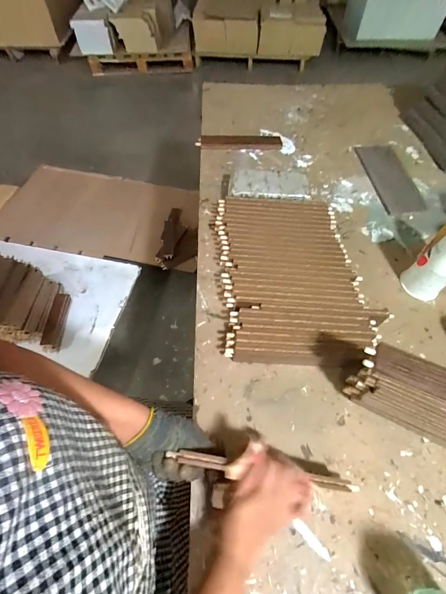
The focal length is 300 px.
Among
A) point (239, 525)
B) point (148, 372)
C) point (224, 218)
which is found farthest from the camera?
point (148, 372)

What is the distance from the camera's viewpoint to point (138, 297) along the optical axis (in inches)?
59.25

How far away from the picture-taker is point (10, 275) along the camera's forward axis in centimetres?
120.8

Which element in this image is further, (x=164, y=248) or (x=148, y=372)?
(x=164, y=248)

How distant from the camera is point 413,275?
649 mm

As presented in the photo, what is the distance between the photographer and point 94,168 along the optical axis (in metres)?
2.056

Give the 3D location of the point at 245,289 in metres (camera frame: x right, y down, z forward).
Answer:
(0.044, -0.014, 0.588)

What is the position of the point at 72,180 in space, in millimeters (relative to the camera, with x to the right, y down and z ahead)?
(-938, -725, 1843)

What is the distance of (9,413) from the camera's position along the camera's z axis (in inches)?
8.64

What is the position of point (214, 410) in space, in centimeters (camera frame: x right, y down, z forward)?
(-1.5, 19.9, 51.6)

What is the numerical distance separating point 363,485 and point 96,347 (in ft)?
3.823

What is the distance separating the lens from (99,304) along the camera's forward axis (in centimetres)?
140.3

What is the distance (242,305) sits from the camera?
0.580 meters

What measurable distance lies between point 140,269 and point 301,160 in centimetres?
95.1

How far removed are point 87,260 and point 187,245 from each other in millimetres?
527

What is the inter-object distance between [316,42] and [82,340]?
8.457ft

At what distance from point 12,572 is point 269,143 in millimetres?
996

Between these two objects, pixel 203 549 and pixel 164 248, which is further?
pixel 164 248

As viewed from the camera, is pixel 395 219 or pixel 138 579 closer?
pixel 138 579

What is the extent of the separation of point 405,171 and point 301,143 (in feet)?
1.042

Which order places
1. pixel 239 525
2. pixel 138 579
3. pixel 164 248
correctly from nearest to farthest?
pixel 138 579, pixel 239 525, pixel 164 248

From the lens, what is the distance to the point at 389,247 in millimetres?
741

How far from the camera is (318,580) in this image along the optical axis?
414 millimetres
